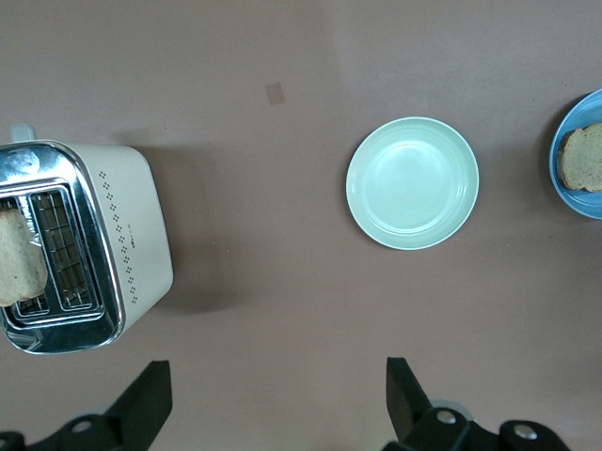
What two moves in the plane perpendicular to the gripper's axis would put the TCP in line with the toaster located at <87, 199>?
Shift 23.1 centimeters left and 7.4 centimeters up.

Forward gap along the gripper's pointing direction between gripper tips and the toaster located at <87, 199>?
The toaster located at <87, 199> is 24.4 centimeters ahead.

